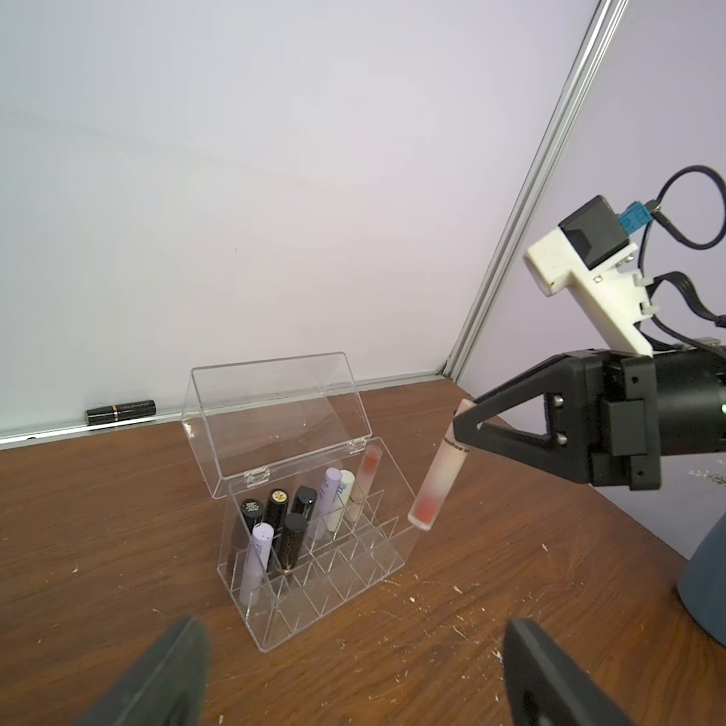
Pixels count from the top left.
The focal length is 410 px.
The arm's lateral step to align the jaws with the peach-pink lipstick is 6.0 centimetres to the right.
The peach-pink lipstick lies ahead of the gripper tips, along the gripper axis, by 16.5 centimetres.
